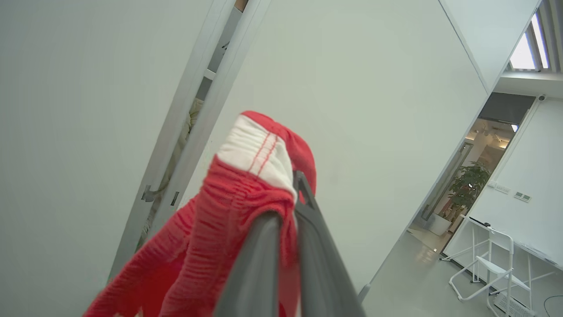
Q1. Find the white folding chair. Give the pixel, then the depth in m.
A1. (497, 259), 2.015 m

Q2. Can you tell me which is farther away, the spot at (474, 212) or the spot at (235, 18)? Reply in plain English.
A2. Of the spot at (474, 212) and the spot at (235, 18), the more distant from the viewpoint is the spot at (474, 212).

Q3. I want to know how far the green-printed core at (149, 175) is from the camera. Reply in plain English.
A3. I can't spot any green-printed core.

